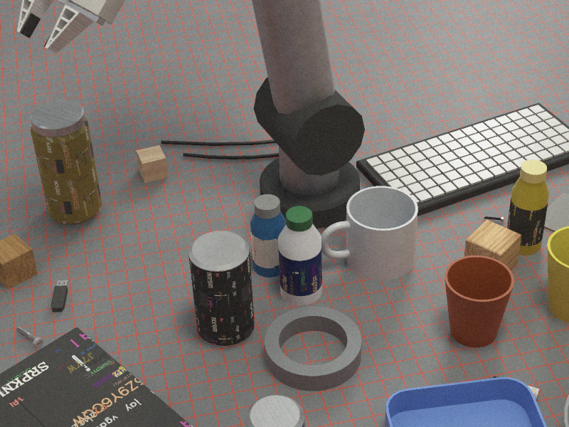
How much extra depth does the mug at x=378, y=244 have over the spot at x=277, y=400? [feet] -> 0.9 feet.
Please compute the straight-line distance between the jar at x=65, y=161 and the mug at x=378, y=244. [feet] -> 1.3 feet.
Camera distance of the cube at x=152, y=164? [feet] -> 4.8 feet.
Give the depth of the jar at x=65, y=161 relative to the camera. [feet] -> 4.4 feet.
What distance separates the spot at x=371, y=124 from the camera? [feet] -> 5.2 feet.
